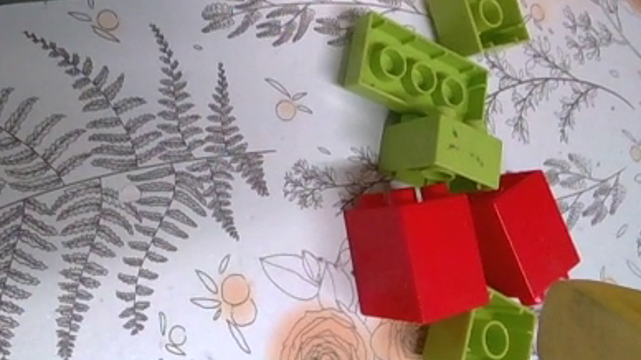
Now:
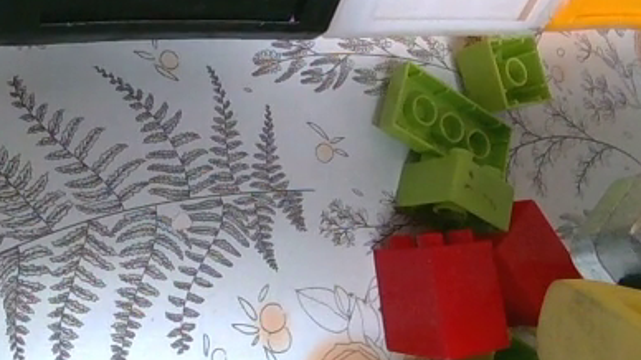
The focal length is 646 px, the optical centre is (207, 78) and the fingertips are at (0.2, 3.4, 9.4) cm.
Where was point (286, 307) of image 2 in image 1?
[250, 277]
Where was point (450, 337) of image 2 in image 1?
[427, 298]
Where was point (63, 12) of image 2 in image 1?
out of view
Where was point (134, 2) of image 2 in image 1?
out of view
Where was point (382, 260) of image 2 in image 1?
[353, 220]
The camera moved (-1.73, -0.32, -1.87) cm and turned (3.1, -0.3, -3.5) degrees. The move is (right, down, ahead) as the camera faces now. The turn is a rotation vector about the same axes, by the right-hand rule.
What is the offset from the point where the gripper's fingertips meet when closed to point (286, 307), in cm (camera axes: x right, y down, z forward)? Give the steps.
In image 1: (250, 277)
Lens distortion: small
Corrected for the turn = (250, 277) rotated by (-3.1, 0.3, 3.5) degrees = (241, 318)
Parallax in x = 241 - 286 = -45 px
Pixels from centre = 241 - 207 = 34 px
Depth = (focal length · move right - pixels from centre · move ahead) / parallax = (646 · (-1.73) - 34 · (-1.87)) / (-45) = (-1117.58 - (-63.58)) / (-45) = -1054 / (-45) = 23.4 cm
Right of the camera = (x - centre x) · depth / focal length = (286 - 207) · 23.4 / 646 = 2.9 cm
Down from the camera = (y - centre y) · depth / focal length = (307 - 78) · 23.4 / 646 = 8.3 cm
Offset = (right, down, depth) - fingertips = (2.9, 8.3, 23.4) - (0.2, 3.4, 9.4) = (2.7, 4.9, 14.0) cm
Would closing now pinch that exact spot? no
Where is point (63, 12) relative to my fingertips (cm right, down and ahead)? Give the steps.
In image 1: out of view, so can't triangulate
Depth ≈ 18.6 cm
Right of the camera = (x - centre x) · depth / focal length = (63 - 207) · 18.6 / 646 = -4.1 cm
Down from the camera = (y - centre y) · depth / focal length = (12 - 78) · 18.6 / 646 = -1.9 cm
Offset = (right, down, depth) - fingertips = (-4.1, -1.9, 18.6) - (0.2, 3.4, 9.4) = (-4.3, -5.3, 9.2) cm
Would closing now pinch that exact spot? no
